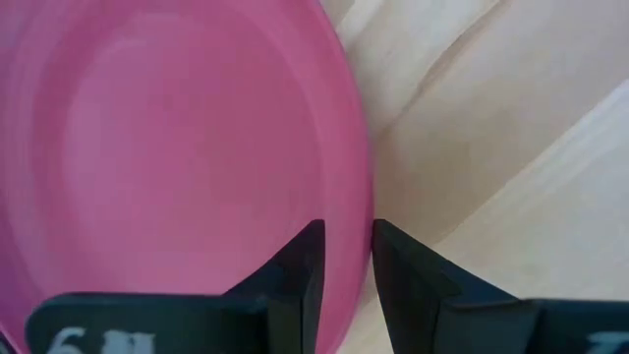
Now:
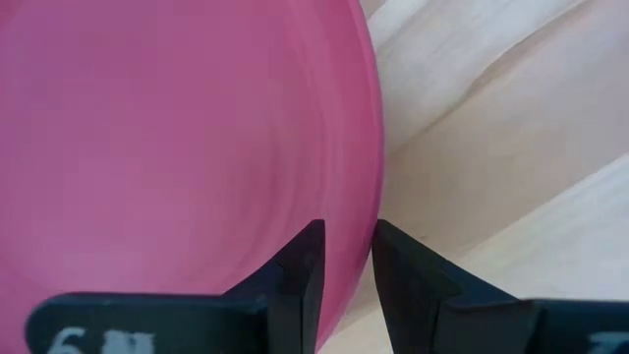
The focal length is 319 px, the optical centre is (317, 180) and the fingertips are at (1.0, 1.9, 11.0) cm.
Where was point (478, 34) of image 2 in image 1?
[420, 35]
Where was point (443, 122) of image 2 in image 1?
[404, 118]
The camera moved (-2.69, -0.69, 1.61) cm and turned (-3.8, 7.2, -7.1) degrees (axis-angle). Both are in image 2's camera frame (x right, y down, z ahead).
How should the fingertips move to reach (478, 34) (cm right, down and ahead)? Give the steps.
Match in image 1: (420, 35)
Lens distortion: small
Corrected for the turn = (420, 35) rotated by (3.8, -7.2, 7.1) degrees = (398, 26)
Parallax in x = 398 − 478 = -80 px
Pixels from centre = 398 − 317 = 81 px
Depth = (focal length × move right − pixels from centre × move ahead) / parallax = (319 × (-2.69) − 81 × 1.61) / (-80) = (-858.11 − 130.41) / (-80) = -988.52 / (-80) = 12.4 cm
Right of the camera = (x − centre x) × depth / focal length = (478 − 317) × 12.4 / 319 = 6.3 cm
Down from the camera = (y − centre y) × depth / focal length = (34 − 180) × 12.4 / 319 = -5.7 cm
Offset = (right, down, depth) − fingertips = (6.3, -5.7, 12.4) − (1.0, 1.9, 11.0) = (5.3, -7.6, 1.4) cm
Between the fingers? no
